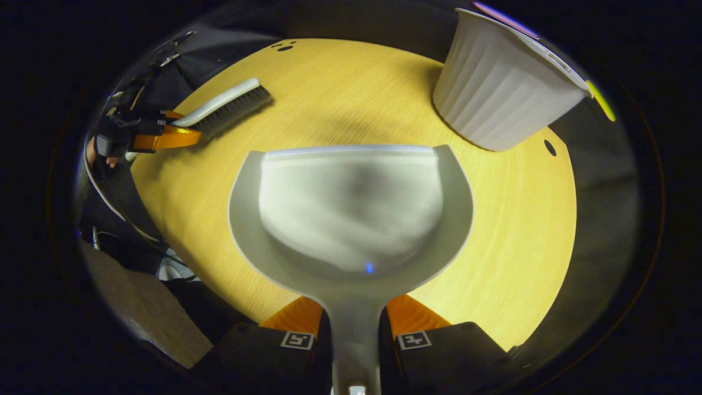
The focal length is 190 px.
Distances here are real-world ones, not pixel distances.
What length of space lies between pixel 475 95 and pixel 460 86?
0.084 feet

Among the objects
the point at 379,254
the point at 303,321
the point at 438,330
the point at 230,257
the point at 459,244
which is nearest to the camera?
the point at 438,330

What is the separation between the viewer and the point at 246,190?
0.504ft

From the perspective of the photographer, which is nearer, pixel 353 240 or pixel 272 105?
pixel 353 240

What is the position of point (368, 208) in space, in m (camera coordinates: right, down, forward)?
(0.015, 0.011, 0.165)

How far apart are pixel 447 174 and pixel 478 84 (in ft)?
0.484

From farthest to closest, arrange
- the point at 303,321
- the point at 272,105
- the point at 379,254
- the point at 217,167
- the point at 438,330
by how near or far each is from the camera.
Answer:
the point at 272,105 > the point at 217,167 > the point at 379,254 > the point at 303,321 > the point at 438,330

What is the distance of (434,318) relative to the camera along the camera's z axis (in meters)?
0.080

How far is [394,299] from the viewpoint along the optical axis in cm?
10.9

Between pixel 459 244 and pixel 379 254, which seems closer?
pixel 459 244

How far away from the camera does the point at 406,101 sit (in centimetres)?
27.2

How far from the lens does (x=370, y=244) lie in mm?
156

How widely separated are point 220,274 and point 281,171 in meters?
0.176

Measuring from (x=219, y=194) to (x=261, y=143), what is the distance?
0.105 meters

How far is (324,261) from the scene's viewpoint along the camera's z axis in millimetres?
150

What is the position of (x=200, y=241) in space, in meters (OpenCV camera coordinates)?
(-0.216, 0.068, 0.199)

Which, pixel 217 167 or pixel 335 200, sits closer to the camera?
pixel 335 200

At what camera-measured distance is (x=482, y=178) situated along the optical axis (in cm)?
22.1

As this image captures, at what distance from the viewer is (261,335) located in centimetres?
5.9

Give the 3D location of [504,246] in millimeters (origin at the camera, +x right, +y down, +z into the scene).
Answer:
(212, 73, 187)

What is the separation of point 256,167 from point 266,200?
4.0 centimetres

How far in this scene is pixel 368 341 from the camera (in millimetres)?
73

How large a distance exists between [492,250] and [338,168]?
22.5cm
